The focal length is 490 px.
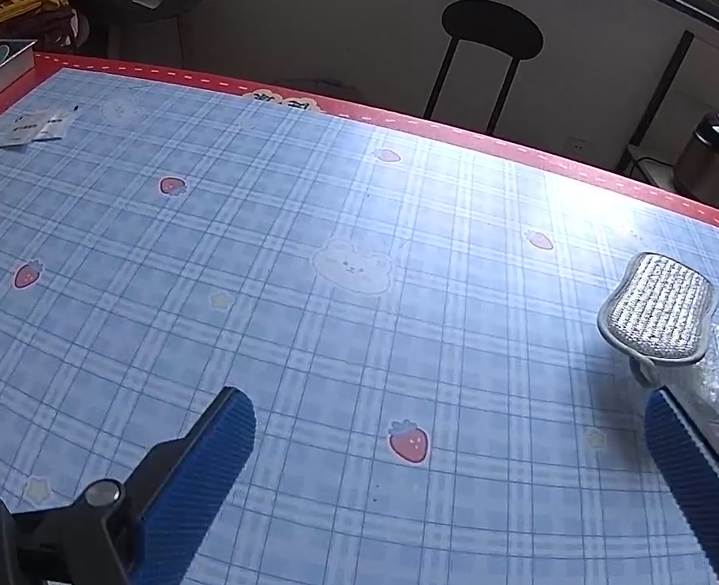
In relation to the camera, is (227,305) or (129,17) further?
(129,17)

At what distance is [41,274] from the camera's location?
1.107ft

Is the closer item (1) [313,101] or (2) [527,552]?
(2) [527,552]

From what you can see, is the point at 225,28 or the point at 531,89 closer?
the point at 225,28

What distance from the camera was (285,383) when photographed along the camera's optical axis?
31.6cm

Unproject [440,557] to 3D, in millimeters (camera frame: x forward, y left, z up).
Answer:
(249, -40, -154)

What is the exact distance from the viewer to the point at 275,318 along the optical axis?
0.35 meters

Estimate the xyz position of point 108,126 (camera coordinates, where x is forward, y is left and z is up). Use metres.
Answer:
(0.478, 0.293, 0.176)

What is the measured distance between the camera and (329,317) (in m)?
0.36

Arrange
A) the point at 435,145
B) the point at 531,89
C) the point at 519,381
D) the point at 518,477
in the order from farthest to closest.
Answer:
the point at 531,89 > the point at 435,145 > the point at 519,381 > the point at 518,477

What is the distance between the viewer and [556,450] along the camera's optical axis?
30.3 centimetres

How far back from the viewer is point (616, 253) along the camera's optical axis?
0.46 metres

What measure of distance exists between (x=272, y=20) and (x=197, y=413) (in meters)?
1.19

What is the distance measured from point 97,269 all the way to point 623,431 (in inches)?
16.71

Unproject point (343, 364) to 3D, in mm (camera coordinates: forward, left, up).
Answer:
(333, 12, -49)

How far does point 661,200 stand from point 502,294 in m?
0.34

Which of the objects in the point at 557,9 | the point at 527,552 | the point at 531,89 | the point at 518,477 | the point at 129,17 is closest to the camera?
the point at 527,552

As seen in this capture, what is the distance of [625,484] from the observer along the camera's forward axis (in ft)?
0.94

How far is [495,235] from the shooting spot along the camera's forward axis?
445 millimetres

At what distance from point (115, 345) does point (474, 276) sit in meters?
0.29

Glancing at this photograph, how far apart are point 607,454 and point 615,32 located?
4.219 ft

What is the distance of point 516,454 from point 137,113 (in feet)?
1.71

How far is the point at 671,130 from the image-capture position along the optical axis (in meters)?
1.30
